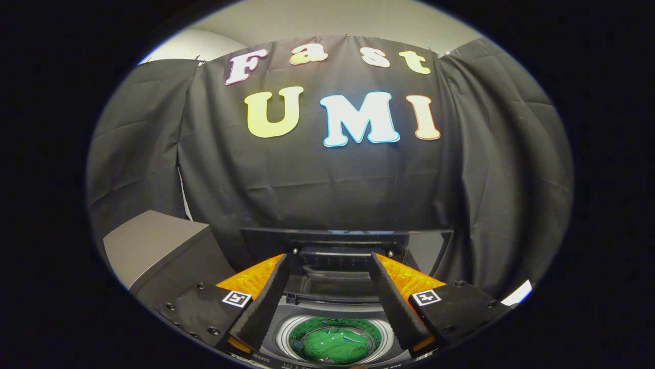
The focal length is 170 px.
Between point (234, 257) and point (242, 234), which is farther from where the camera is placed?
point (234, 257)

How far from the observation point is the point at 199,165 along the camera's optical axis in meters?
0.70

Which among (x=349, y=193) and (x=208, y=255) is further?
(x=349, y=193)

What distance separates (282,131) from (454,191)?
93.9cm

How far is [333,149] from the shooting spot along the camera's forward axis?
753 millimetres

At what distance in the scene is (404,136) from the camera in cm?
72.3

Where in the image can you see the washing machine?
(338,295)

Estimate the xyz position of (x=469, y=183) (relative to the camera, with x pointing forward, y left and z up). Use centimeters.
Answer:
(57.7, -63.5, 4.4)

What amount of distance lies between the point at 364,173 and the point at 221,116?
2.767 ft

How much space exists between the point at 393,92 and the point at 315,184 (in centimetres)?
68.2

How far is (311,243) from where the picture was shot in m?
0.23

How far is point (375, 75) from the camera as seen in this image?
0.67m

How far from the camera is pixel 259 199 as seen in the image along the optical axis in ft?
2.58

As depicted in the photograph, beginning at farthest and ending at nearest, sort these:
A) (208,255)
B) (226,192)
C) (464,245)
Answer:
(226,192) > (464,245) > (208,255)

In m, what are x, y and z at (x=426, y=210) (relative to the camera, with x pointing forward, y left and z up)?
(0.800, -0.514, -0.116)

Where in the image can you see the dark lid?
(345,240)

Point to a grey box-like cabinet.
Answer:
[158, 246]

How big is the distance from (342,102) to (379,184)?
49.0cm

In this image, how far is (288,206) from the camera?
79.8 cm

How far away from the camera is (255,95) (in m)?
0.70
